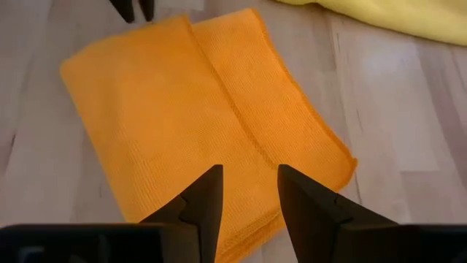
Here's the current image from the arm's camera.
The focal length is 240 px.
Please report the distance between the fingertips and the yellow towel at pixel [188, 97].
=> 0.125 metres
Please report the distance between the fingertips and the cloth at pixel [432, 19].
=> 0.321 metres
